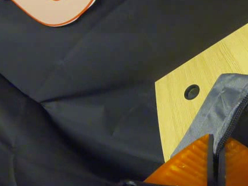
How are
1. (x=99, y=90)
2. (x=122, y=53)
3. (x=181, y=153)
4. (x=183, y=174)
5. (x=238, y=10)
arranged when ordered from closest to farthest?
(x=183, y=174) → (x=181, y=153) → (x=238, y=10) → (x=122, y=53) → (x=99, y=90)

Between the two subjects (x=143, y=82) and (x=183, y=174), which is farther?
(x=143, y=82)

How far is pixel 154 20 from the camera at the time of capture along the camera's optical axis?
1.622 ft

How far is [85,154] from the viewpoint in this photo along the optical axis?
0.840 metres

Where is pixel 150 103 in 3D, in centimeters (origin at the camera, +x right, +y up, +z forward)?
(11.9, -5.5, 85.8)

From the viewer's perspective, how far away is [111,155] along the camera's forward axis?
0.916 meters

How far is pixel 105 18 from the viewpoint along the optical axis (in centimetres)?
49.4

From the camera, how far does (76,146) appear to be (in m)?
0.826

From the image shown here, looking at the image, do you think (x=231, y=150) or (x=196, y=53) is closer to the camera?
(x=231, y=150)

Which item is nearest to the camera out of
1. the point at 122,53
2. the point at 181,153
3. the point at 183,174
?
the point at 183,174

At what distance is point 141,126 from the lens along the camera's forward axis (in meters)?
0.893

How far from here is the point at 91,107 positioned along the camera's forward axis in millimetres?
841

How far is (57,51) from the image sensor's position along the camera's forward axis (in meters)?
0.600

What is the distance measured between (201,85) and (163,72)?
18.4 cm

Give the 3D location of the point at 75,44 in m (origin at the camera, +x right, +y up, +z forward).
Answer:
(-0.168, 0.161, 0.575)

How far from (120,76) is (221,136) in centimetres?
60.8

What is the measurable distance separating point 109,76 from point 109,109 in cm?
21.6

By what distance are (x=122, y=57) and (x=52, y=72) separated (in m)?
0.285

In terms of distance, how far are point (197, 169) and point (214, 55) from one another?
566 mm

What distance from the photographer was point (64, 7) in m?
0.462

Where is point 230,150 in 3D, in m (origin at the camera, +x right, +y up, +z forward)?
(0.064, -0.047, 0.103)

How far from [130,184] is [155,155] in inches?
33.16

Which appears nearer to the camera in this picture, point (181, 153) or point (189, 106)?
point (181, 153)
